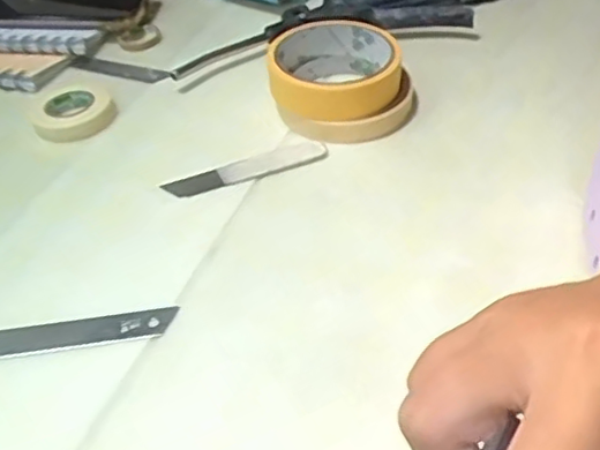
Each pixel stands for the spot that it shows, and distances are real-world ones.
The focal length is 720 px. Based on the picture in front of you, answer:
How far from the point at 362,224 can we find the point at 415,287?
0.052 metres

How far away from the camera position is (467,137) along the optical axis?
472mm

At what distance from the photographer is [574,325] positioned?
17.5 cm

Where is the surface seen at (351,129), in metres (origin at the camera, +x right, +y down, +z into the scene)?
(0.033, -0.062, 0.467)

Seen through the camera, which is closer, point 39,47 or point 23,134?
point 23,134

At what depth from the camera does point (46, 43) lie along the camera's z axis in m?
0.567

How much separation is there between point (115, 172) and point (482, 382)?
34.6 centimetres

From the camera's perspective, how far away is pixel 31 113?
51.9 centimetres

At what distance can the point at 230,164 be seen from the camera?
1.496 ft

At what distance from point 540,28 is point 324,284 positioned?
305mm

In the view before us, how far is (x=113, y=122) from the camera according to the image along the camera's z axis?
1.636ft

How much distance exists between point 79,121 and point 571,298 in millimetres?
388

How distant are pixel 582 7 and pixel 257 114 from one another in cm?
27.9

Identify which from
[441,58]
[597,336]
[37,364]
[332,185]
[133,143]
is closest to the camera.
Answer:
[597,336]

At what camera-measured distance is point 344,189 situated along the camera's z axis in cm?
43.5

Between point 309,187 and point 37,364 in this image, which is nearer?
point 37,364

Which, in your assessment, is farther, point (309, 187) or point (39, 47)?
point (39, 47)

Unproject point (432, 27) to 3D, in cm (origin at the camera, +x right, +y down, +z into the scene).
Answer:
(10.1, -15.1, 54.7)

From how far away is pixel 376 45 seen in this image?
49.4 cm

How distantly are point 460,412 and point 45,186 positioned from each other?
36.3 cm

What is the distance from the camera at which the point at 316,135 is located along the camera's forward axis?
473mm

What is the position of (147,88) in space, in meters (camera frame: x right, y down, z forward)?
(-0.112, -0.100, 0.532)

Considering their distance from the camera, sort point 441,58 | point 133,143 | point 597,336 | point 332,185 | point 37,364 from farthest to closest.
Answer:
point 441,58 > point 133,143 > point 332,185 > point 37,364 > point 597,336
